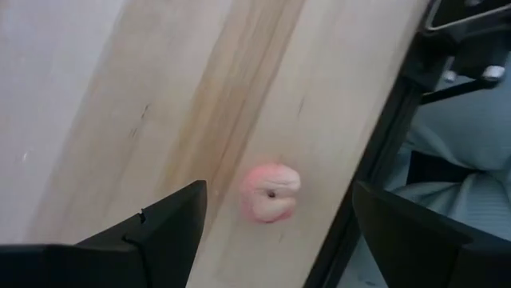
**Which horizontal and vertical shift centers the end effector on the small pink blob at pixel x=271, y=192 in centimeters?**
The horizontal and vertical correction to target the small pink blob at pixel x=271, y=192 is 0 cm left and 3 cm down.

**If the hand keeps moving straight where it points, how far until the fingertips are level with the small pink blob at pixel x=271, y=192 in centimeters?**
In the gripper's forward direction, the gap from the tips to the small pink blob at pixel x=271, y=192 measures 5 cm.

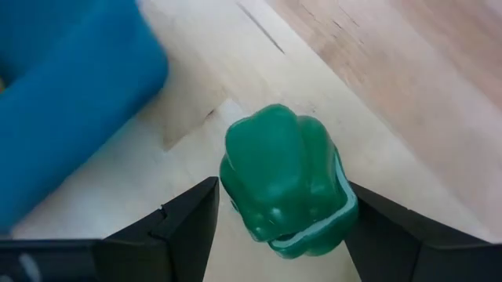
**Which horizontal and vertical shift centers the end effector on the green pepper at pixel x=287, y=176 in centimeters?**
The horizontal and vertical correction to target the green pepper at pixel x=287, y=176 is 0 cm right and 2 cm up.

